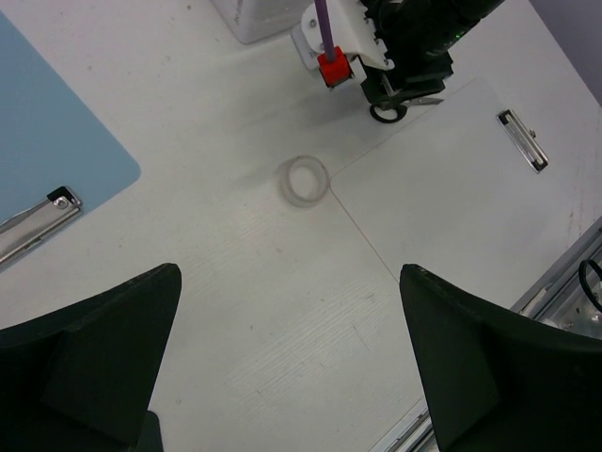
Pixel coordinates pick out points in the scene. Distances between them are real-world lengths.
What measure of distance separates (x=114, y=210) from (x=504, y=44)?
1.931ft

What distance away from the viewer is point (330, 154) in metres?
0.412

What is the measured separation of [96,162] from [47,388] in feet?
1.013

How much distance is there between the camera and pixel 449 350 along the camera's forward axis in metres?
0.101

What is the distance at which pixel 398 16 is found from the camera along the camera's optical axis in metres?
0.291

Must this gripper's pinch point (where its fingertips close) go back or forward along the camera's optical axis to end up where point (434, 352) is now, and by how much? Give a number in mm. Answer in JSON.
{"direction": "back", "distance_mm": 37}

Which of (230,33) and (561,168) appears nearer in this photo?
(230,33)

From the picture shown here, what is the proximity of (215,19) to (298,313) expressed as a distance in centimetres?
33.3

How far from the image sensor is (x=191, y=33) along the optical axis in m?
0.393

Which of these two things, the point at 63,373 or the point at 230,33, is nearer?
the point at 63,373

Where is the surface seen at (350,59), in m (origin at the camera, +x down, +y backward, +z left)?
(-0.134, -0.286, -0.037)

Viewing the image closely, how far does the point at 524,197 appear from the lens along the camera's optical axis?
49.1cm

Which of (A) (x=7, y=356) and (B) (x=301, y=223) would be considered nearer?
(A) (x=7, y=356)

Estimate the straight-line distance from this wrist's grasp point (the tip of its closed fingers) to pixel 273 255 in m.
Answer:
0.217

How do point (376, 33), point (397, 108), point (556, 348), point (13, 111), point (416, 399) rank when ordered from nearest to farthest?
point (556, 348), point (376, 33), point (13, 111), point (416, 399), point (397, 108)

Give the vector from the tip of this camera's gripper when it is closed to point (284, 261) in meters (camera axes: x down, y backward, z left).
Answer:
(0.014, -0.218, 0.013)

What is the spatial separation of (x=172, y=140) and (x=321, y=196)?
0.526ft

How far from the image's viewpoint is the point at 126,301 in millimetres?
106

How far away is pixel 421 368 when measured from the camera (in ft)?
0.408

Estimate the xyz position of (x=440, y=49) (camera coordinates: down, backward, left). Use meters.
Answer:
(-0.149, -0.299, -0.113)

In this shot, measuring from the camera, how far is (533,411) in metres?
0.065

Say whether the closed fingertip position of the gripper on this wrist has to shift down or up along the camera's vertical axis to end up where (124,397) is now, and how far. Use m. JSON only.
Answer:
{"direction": "down", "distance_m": 0.031}

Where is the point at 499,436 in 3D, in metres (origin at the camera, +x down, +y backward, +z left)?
(0.044, -0.078, -0.042)

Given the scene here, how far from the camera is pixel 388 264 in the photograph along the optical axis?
40.2 centimetres

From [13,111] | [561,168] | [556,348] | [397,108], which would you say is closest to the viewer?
[556,348]

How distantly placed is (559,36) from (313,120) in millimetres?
505

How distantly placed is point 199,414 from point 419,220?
303mm
